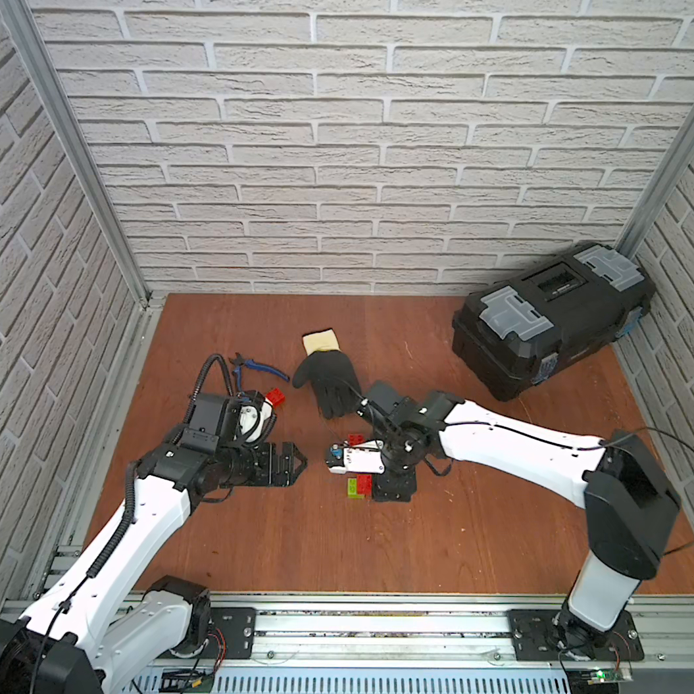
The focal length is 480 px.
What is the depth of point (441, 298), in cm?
123.5
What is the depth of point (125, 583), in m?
0.469
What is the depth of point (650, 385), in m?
1.062
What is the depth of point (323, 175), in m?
1.015
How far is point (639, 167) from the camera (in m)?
1.000
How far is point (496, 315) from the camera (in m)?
0.954
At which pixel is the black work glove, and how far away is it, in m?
(328, 371), 1.079 m
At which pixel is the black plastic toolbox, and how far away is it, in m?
(516, 331), 0.925 m
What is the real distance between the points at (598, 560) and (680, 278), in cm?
71.9
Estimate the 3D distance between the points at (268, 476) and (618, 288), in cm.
81.3
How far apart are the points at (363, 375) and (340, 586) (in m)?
0.437
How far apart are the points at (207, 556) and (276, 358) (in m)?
0.437
